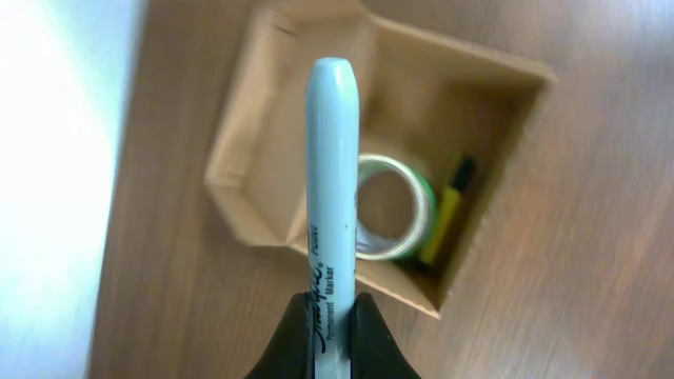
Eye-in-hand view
* **3D dist point x=470, y=221 to point x=381, y=146 (centimetres):** 11.4
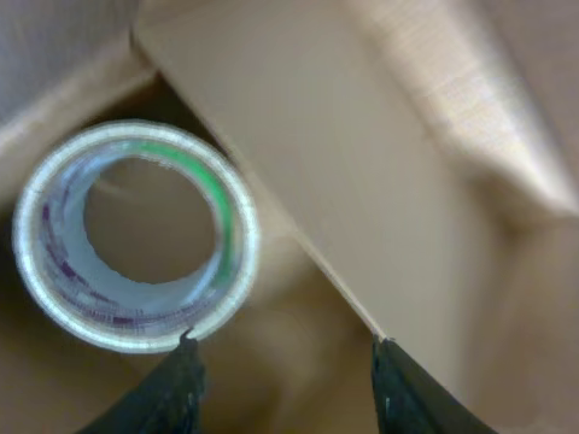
* **3D dist point x=300, y=322 to point x=13, y=288 (centimetres):** 15.7
